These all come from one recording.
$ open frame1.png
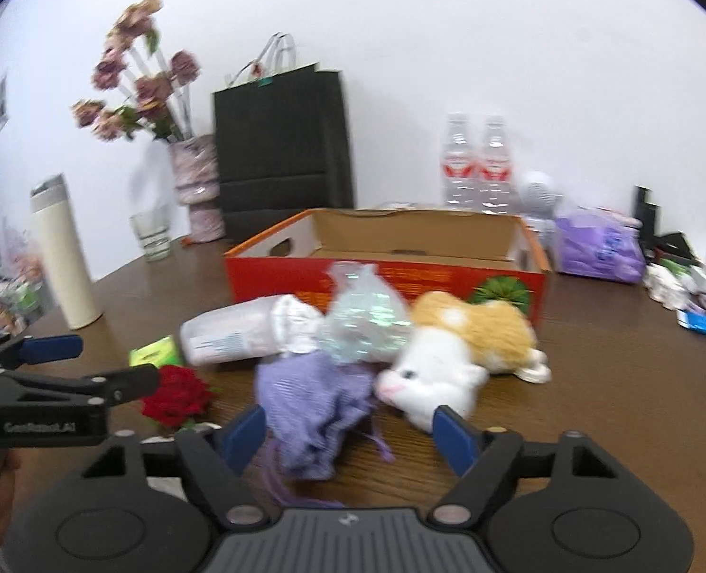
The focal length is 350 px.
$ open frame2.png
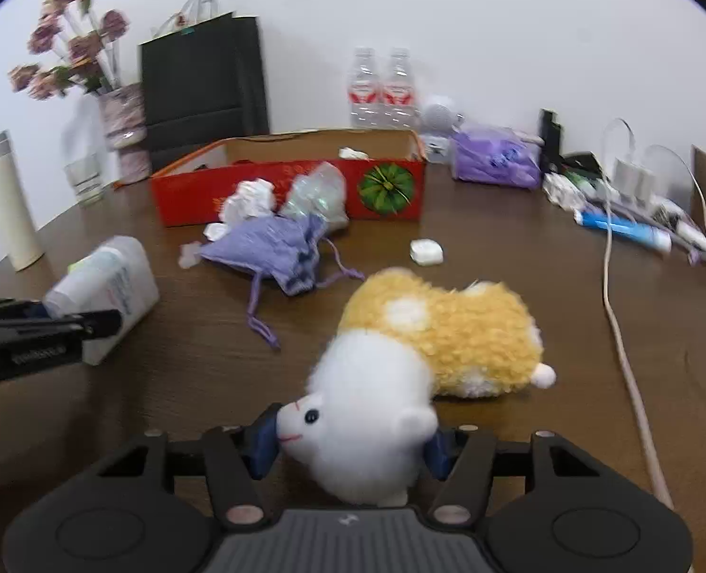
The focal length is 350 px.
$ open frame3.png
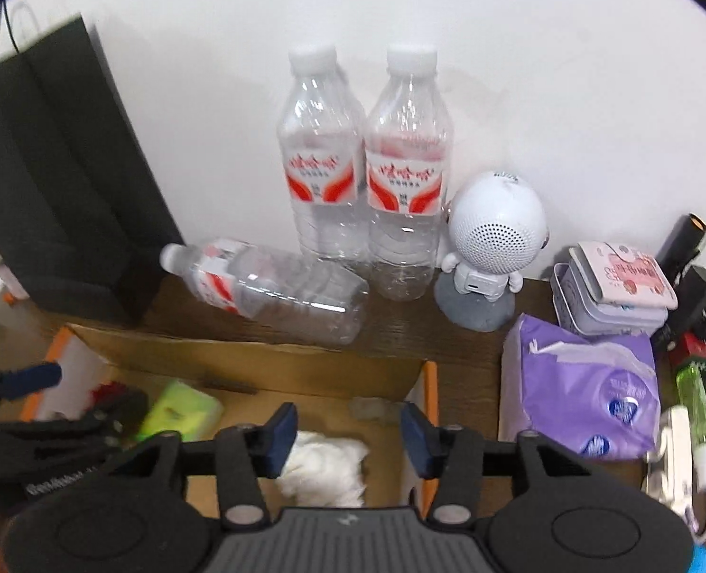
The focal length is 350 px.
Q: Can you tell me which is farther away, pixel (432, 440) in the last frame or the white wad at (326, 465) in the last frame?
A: white wad at (326, 465) in the last frame
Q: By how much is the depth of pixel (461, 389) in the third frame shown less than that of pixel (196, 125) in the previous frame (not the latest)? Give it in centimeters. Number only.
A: 32.7
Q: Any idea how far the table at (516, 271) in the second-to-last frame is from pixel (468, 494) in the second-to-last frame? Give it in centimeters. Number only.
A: 27.3
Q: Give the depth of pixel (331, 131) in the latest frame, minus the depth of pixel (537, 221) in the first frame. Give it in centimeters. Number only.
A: -31.7
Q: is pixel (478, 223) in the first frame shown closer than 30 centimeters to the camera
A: no
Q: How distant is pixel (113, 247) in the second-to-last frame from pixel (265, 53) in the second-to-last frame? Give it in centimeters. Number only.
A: 59.9
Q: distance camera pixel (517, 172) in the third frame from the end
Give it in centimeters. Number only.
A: 55.8
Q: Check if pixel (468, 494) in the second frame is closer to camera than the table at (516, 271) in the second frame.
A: yes
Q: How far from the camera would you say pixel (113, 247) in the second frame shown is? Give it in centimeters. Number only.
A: 22.1
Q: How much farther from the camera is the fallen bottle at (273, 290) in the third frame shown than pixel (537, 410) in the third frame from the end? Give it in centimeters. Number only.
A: 6.1
